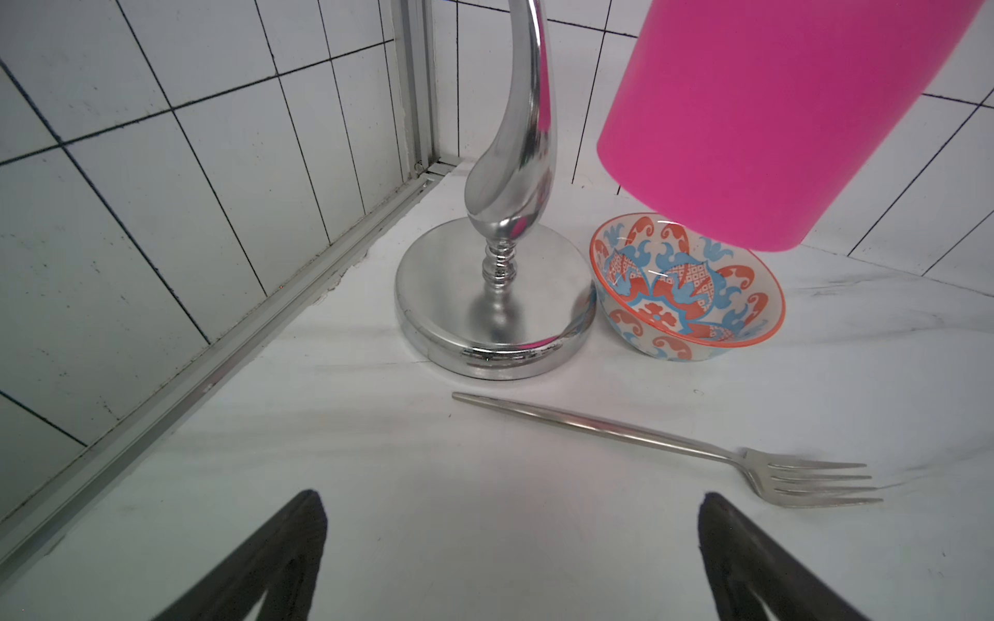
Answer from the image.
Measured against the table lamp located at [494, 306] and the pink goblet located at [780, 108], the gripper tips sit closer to the pink goblet.
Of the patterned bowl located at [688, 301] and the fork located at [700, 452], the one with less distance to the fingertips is the fork.
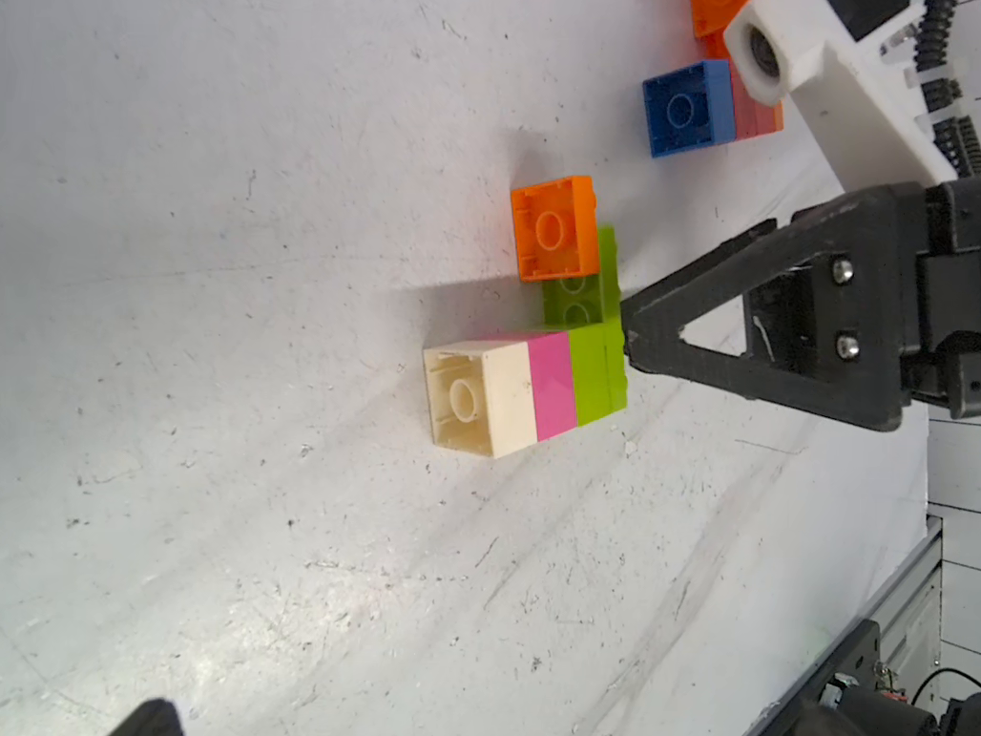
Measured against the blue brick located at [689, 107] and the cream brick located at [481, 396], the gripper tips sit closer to the cream brick.
